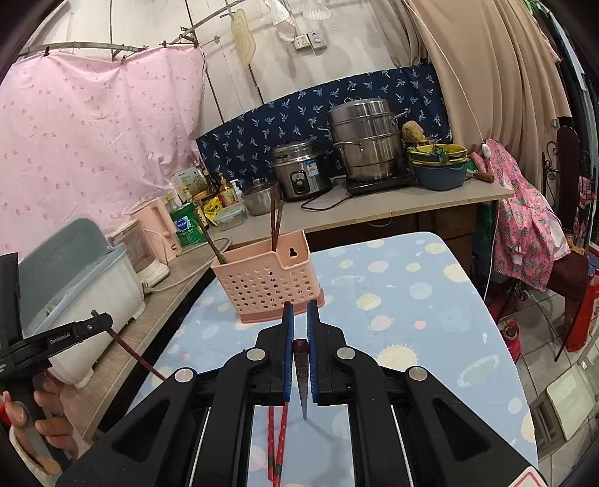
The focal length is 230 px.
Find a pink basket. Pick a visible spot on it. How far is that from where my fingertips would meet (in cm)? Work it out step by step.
Where the fingertips would meet: pixel (303, 315), depth ~ 12.9 cm
Pink basket: pixel (258, 278), depth ~ 41.9 cm
Ahead = object depth - fingertip depth = 41.9 - 12.9 = 29.0 cm
Right of the fingertips ~ -7.8 cm
Down from the fingertips ~ 1.2 cm
Straight-line distance = sqrt(ahead**2 + right**2 + down**2) = sqrt(29.0**2 + (-7.8)**2 + 1.2**2) = 30.1 cm
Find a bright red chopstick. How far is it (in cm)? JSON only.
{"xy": [283, 416], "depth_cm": 26.3}
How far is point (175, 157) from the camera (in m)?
1.08
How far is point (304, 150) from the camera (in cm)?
94.5
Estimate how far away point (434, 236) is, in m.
0.53
